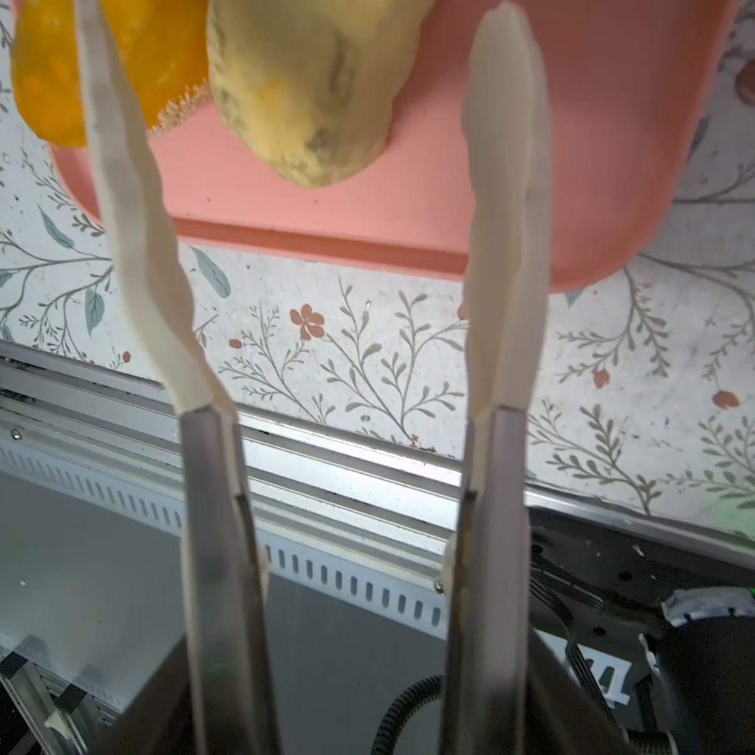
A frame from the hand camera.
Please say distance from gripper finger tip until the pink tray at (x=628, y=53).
I estimate 6.6 in.
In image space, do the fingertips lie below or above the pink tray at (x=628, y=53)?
In the shot, the fingertips are below the pink tray at (x=628, y=53).
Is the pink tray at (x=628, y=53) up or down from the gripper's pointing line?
Move the gripper up.
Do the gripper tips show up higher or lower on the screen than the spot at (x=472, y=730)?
In the 2D image, the gripper tips appear higher than the spot at (x=472, y=730).
